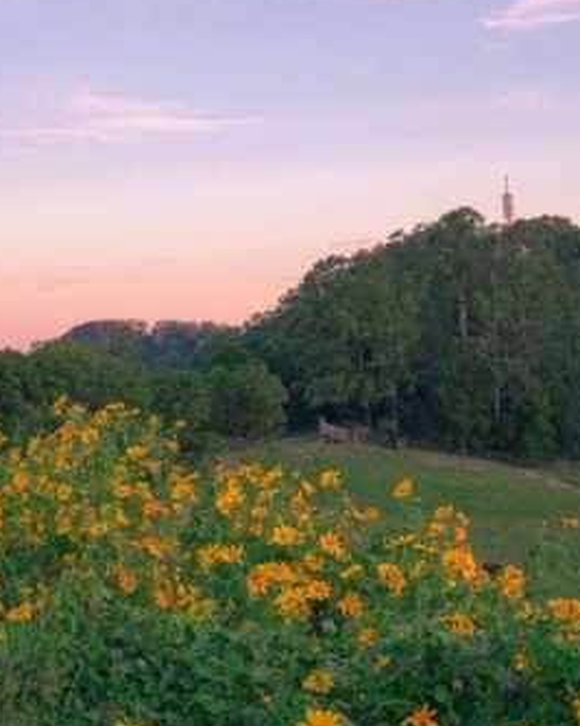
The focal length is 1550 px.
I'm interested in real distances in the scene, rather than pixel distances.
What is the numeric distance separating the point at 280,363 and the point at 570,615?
1464 inches

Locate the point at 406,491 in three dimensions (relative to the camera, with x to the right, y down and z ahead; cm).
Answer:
(47, 52, 622)

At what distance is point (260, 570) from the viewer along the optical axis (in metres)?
5.13

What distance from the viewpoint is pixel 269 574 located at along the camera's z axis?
16.8 feet

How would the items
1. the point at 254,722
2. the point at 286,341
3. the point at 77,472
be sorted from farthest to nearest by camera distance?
1. the point at 286,341
2. the point at 77,472
3. the point at 254,722

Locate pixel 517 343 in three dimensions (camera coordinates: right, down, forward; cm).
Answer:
(662, -56, 4540)

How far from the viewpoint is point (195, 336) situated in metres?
44.4

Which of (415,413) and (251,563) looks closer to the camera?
(251,563)

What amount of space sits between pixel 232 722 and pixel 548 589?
1754 millimetres

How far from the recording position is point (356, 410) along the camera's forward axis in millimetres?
43586

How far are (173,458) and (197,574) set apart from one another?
2284 millimetres

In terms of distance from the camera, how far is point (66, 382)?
15.9 meters

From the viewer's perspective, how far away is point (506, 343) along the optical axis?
149 ft

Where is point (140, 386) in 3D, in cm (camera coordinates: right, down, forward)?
(-168, 27, 1737)

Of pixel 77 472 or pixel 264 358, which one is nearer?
pixel 77 472

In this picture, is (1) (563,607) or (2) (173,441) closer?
(1) (563,607)

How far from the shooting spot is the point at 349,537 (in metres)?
5.99

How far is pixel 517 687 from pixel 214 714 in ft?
2.60

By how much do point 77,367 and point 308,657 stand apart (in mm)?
12313

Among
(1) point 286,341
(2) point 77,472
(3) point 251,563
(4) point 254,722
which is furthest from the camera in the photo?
(1) point 286,341

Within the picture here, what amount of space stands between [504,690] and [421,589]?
1251 mm

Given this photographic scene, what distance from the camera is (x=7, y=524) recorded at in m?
6.36

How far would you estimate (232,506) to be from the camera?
243 inches
